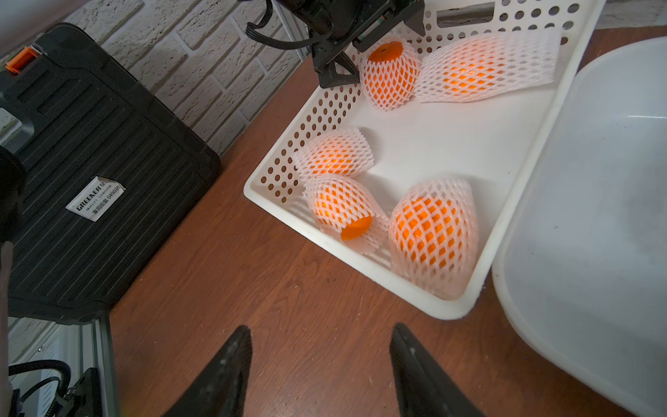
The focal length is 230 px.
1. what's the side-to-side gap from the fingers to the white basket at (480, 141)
Right by 175 mm.
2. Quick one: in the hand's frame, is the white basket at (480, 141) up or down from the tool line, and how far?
Up by 31 mm.
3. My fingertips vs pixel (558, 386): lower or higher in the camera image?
Higher.
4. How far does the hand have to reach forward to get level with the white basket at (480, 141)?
Roughly 202 mm.
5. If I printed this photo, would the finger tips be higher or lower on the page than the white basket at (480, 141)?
Lower.
